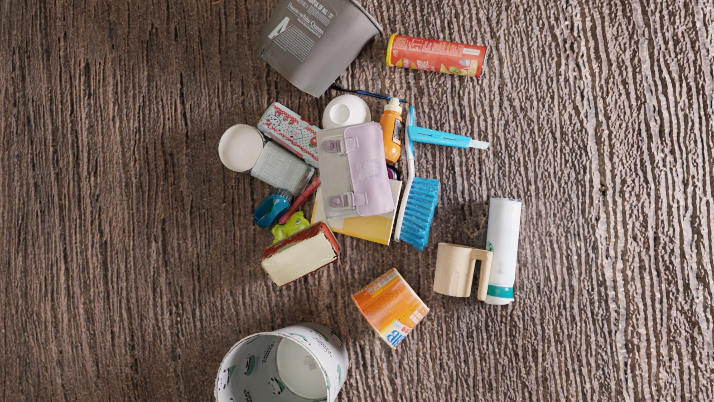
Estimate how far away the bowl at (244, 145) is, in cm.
122.7
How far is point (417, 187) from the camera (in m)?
1.112
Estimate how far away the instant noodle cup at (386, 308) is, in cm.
109.7
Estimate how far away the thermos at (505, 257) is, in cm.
108.5
